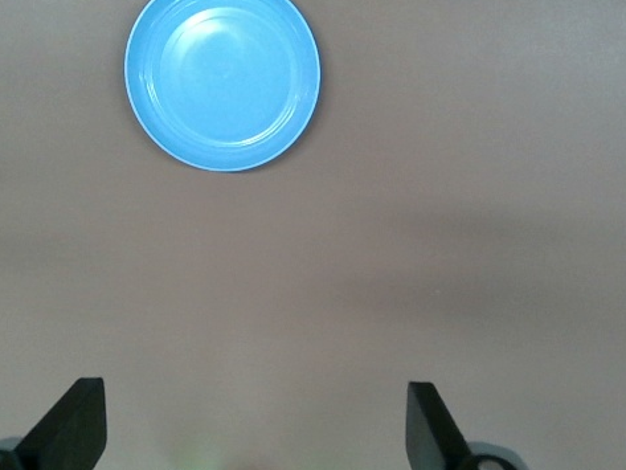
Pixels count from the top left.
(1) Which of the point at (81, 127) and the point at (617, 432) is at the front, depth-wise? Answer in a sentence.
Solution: Between the point at (81, 127) and the point at (617, 432), the one closer to the camera is the point at (81, 127).
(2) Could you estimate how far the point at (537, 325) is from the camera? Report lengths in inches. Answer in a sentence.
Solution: The point at (537, 325) lies at roughly 25.4 in from the camera.
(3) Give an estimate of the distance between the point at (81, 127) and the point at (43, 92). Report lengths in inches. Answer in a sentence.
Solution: Measured point to point, the point at (81, 127) and the point at (43, 92) are 2.1 in apart.
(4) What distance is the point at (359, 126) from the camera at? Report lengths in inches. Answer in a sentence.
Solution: The camera sees the point at (359, 126) at a depth of 22.0 in.
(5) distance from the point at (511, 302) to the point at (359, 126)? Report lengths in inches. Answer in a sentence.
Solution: The real-world distance between the point at (511, 302) and the point at (359, 126) is approximately 11.3 in.
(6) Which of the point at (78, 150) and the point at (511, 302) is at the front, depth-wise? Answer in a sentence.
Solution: Checking the point at (78, 150) against the point at (511, 302), the one with less depth is the point at (78, 150).
